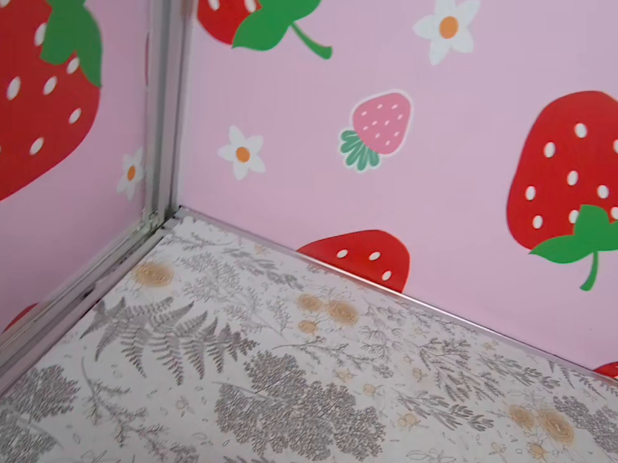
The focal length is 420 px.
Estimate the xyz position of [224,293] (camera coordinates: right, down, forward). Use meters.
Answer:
(-0.094, 0.066, 0.465)

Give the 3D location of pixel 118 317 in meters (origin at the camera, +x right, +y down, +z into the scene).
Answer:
(-0.180, 0.077, 0.398)

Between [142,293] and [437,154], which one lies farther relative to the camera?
[437,154]

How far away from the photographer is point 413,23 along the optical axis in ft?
1.523

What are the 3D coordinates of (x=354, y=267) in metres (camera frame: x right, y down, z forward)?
(0.063, 0.050, 0.593)

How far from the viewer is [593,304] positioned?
533 millimetres

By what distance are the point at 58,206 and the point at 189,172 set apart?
19.6cm

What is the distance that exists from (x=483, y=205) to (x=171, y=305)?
378 mm

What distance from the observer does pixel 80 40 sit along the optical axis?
390 millimetres

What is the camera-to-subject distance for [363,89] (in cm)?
50.0

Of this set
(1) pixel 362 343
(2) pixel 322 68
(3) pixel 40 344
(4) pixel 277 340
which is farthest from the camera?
(2) pixel 322 68

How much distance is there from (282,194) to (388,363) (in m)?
0.250

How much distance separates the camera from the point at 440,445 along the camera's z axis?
0.376m

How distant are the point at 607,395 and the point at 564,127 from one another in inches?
12.40

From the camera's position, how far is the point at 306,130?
533 millimetres

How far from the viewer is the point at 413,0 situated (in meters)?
0.456

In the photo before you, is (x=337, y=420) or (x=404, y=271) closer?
(x=337, y=420)

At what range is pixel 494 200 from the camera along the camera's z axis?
514 mm

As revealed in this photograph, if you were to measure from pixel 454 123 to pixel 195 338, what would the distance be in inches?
14.05

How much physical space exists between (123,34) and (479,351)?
1.667 ft

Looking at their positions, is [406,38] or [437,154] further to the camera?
[437,154]

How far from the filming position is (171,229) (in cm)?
54.2

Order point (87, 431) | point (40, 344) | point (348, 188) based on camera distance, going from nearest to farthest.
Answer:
point (87, 431), point (40, 344), point (348, 188)
